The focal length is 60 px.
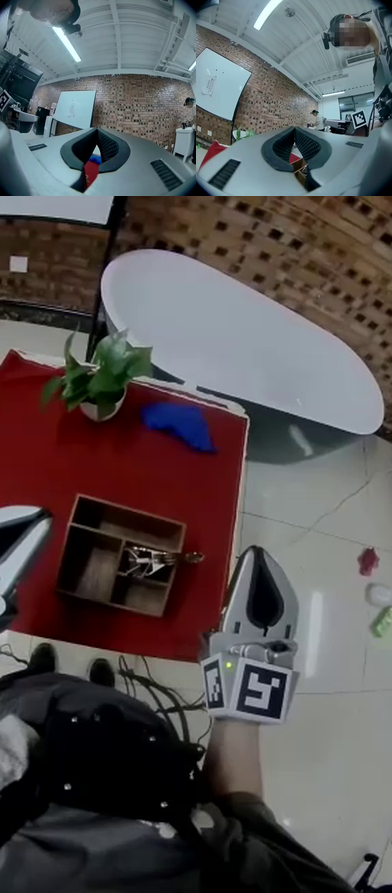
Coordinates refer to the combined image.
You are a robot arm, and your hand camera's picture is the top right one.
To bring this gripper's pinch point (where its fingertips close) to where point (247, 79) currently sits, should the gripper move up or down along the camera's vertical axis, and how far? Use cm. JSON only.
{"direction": "up", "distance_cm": 40.6}

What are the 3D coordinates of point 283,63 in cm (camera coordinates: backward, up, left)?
(-207.5, 135.6, 41.8)

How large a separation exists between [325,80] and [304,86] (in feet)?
4.02

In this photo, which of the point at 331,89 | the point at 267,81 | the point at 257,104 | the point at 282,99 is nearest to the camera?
the point at 257,104

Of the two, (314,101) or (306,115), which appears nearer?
(306,115)

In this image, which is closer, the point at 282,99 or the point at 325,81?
the point at 282,99

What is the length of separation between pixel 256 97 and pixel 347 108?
5.33m

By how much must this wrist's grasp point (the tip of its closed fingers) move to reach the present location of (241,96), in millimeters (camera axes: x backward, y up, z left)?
(-946, 68, 1204)

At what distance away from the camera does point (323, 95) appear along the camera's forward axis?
3682mm

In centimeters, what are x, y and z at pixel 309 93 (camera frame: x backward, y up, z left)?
(-354.4, 27.5, -94.4)

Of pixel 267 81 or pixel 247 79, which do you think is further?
pixel 267 81

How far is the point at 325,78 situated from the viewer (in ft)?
9.30

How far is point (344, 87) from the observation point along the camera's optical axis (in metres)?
3.11

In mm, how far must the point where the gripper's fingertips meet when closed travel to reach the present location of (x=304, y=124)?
3002

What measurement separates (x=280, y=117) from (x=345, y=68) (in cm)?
286.7

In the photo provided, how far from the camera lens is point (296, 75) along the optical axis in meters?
2.93

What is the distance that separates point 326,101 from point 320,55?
3.63m

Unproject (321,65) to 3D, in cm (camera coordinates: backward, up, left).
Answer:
(-210.3, 135.5, -114.5)

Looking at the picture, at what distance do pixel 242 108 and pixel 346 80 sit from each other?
4.48 metres

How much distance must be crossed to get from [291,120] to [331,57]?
2.83 metres

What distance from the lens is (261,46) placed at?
1543 millimetres

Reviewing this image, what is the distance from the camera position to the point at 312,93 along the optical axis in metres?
4.47

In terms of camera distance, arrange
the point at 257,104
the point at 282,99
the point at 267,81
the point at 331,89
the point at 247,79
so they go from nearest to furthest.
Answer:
the point at 247,79 < the point at 257,104 < the point at 267,81 < the point at 282,99 < the point at 331,89

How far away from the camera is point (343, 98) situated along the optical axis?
3756 millimetres

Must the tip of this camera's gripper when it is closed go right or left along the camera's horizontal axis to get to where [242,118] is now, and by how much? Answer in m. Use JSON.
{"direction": "left", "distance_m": 1.154}

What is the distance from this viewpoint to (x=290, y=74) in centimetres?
250.0

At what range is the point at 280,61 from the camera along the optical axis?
2.13 meters
